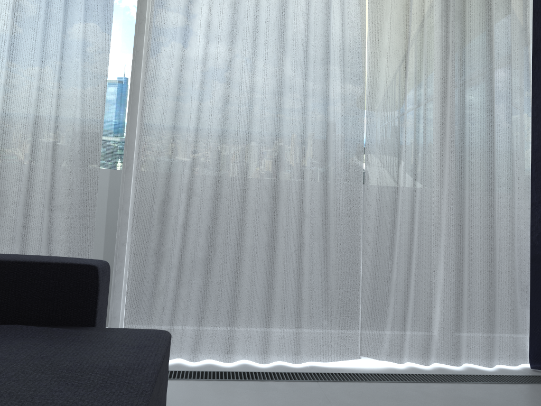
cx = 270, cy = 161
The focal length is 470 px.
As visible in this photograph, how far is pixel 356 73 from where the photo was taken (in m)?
2.41

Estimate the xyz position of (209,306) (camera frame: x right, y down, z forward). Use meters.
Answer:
(-0.29, 0.68, 2.18)

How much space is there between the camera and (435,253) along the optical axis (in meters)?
2.32

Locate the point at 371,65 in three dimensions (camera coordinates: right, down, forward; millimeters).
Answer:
(521, -494, 2417)

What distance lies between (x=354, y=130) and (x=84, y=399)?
175cm

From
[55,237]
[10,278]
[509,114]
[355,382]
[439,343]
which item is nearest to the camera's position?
[10,278]

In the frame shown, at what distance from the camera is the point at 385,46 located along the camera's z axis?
248 cm

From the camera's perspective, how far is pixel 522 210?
96.9 inches

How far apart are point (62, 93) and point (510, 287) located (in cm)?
242

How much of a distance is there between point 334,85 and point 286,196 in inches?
24.9

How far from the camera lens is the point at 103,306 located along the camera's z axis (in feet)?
5.40

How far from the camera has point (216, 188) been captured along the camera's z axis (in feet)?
7.28

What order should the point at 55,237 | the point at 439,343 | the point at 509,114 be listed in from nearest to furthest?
the point at 55,237 < the point at 439,343 < the point at 509,114

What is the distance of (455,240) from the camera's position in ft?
7.76

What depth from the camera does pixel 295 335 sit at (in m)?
2.20

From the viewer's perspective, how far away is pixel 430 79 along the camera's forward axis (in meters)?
2.48

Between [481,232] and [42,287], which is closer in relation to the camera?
[42,287]

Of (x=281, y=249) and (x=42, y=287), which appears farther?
(x=281, y=249)

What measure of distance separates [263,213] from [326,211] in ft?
1.00

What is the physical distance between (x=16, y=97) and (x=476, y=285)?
8.04ft

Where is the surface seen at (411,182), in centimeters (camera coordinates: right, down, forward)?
(72, 11, 237)

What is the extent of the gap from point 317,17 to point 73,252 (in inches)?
66.4

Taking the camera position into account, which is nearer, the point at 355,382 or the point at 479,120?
the point at 355,382
